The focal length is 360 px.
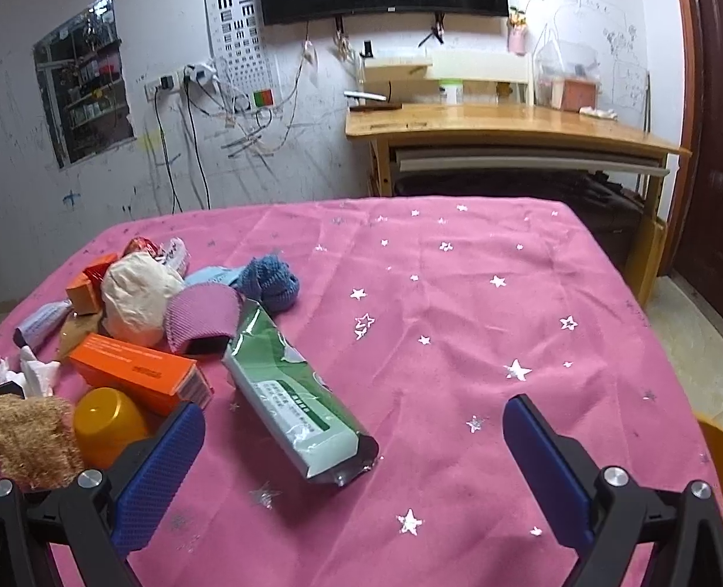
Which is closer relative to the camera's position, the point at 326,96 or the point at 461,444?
the point at 461,444

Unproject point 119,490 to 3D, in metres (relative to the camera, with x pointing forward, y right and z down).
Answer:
(0.059, -0.055, 0.045)

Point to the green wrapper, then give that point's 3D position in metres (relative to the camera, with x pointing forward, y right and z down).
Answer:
[289, 388], at (0.132, -0.027, 0.036)

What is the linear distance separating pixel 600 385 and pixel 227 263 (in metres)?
0.27

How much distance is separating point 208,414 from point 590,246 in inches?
11.63

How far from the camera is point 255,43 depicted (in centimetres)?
115.4

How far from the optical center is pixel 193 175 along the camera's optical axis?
4.769ft

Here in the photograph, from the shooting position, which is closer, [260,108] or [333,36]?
[333,36]

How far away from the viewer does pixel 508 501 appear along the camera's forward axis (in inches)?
4.28

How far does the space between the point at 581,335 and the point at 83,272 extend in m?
0.33

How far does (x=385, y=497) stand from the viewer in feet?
0.38

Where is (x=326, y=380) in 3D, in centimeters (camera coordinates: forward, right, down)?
(16.8, -1.7, 4.2)

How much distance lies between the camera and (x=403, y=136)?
776 millimetres

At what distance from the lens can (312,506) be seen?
0.12 m

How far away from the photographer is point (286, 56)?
1.20 metres

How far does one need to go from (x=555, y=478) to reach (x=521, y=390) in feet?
0.27

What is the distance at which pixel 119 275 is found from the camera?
187mm

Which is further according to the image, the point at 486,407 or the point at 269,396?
the point at 486,407
